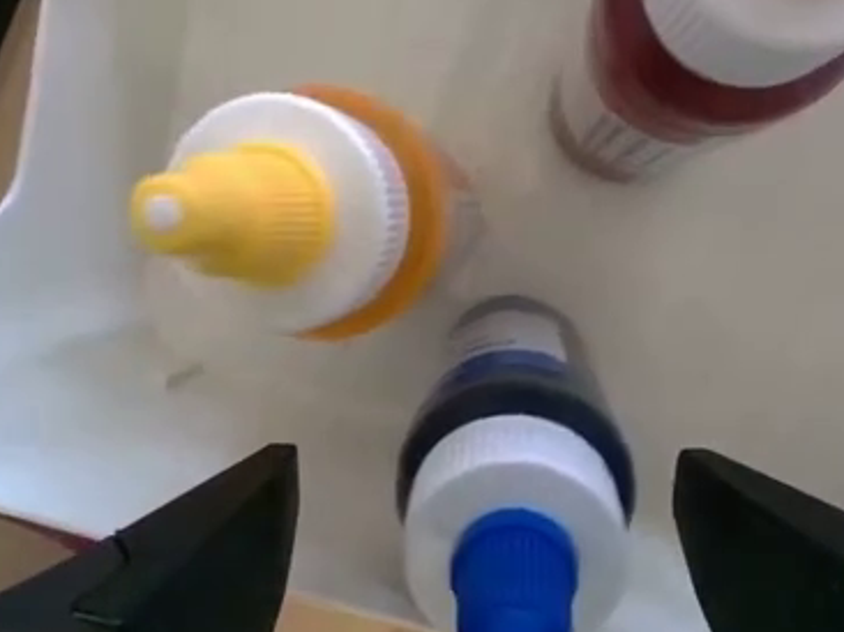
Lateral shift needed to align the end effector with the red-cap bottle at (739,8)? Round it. 2 cm right
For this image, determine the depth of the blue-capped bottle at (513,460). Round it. ~8 cm
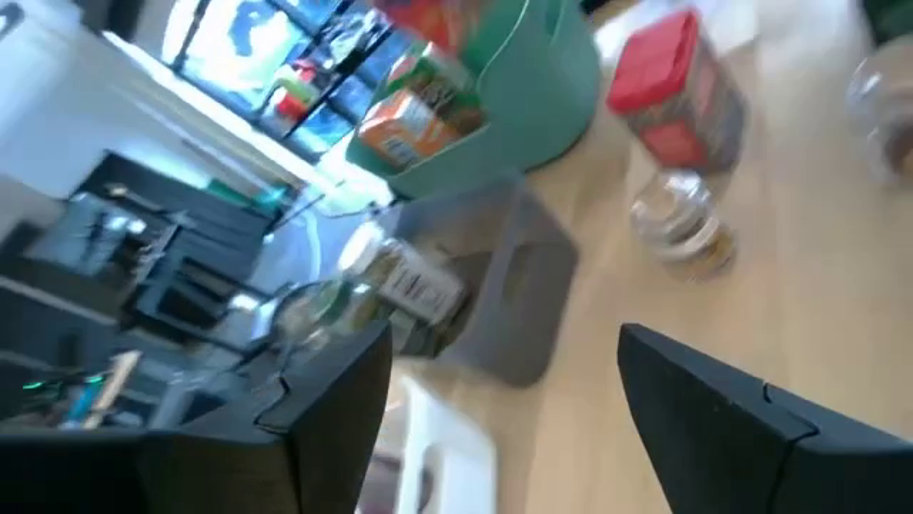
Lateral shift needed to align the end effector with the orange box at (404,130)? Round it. 7 cm left
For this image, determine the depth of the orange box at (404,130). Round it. ~47 cm
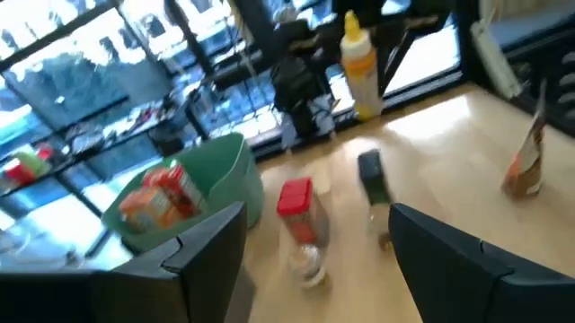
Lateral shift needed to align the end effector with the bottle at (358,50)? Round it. 5 cm right
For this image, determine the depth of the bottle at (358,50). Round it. ~28 cm
